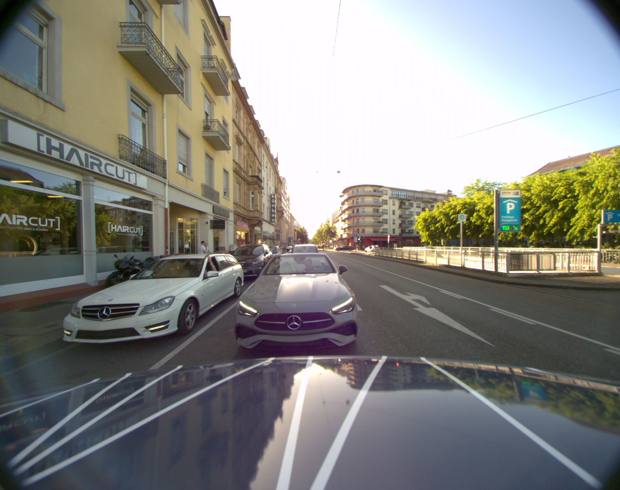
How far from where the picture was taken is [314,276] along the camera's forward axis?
5.12 meters

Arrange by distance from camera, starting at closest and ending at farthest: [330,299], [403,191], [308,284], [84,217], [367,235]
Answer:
[330,299]
[308,284]
[84,217]
[367,235]
[403,191]

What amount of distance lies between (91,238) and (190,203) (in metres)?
5.92

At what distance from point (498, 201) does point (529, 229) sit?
14.3 m

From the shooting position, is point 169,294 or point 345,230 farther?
point 345,230

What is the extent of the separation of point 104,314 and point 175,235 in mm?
11545

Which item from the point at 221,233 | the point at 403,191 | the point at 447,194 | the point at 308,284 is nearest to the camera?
the point at 308,284

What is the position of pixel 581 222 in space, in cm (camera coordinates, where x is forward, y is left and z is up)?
(1469, -1823, 166)

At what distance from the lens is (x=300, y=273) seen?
612cm

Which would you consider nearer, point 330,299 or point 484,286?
point 330,299

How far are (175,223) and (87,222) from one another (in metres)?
6.94

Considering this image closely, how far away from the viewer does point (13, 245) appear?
23.5 feet

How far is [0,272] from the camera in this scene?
488cm

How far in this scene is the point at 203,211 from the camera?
1377 cm

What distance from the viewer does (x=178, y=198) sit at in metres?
11.2

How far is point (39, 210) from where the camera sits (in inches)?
378

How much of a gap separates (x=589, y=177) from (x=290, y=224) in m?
63.9

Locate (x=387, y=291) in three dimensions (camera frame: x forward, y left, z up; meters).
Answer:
(7.54, -2.66, -1.52)

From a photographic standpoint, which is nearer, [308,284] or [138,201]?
[308,284]

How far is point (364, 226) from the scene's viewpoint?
61.1 m

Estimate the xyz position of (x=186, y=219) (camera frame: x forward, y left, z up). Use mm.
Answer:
(13546, 7777, 1721)

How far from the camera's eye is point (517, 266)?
9442mm

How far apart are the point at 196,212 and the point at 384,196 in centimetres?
5823
